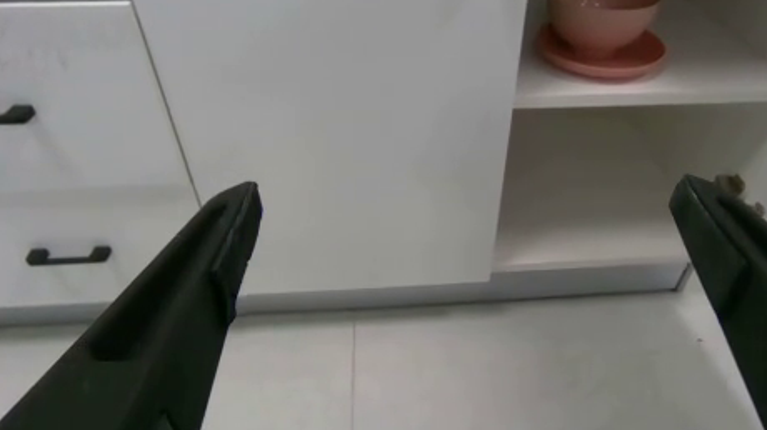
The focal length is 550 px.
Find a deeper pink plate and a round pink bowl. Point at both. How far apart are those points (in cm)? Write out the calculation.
Deeper pink plate: at (636, 59), depth ≈ 70.6 cm
Round pink bowl: at (594, 25), depth ≈ 68.0 cm
Difference across the image ≈ 6.9 cm
Depth difference = 70.6 - 68.0 = 2.6 cm
Distance = √(difference across the image² + depth difference²) = √(6.9² + 2.6²) = 7.4 cm
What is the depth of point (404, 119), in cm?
63.8
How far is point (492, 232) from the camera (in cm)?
76.8
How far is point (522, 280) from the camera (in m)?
0.910
